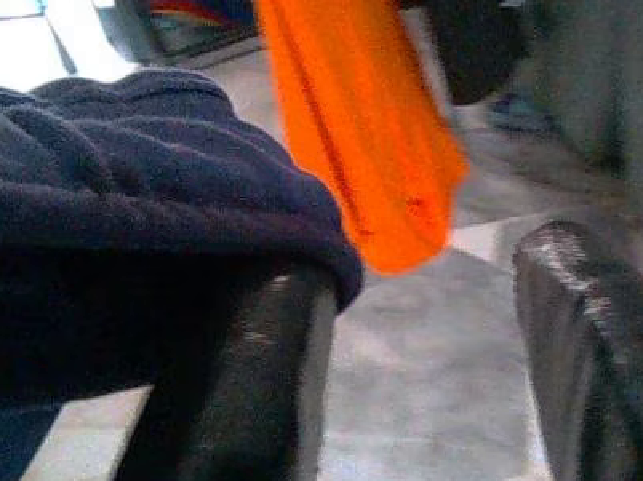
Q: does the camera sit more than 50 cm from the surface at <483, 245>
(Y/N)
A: Y.
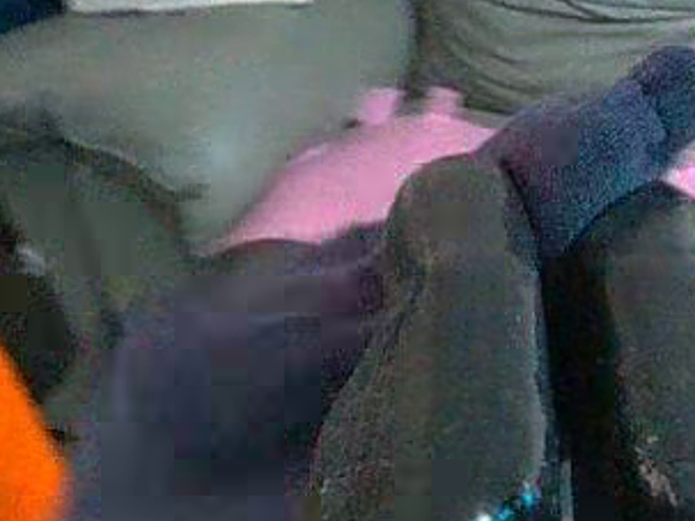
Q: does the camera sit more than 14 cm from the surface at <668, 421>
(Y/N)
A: N.
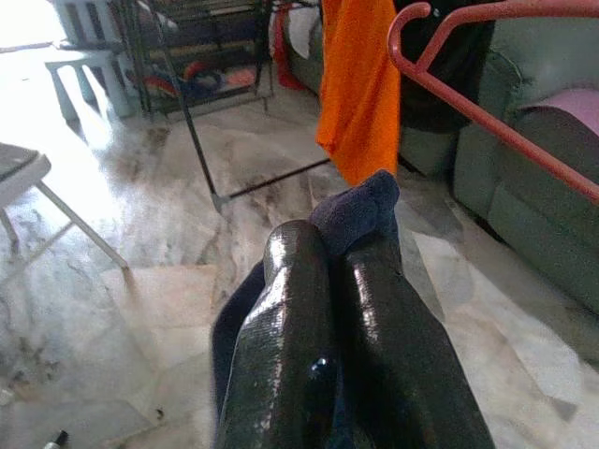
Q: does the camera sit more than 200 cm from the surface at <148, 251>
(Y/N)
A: N.
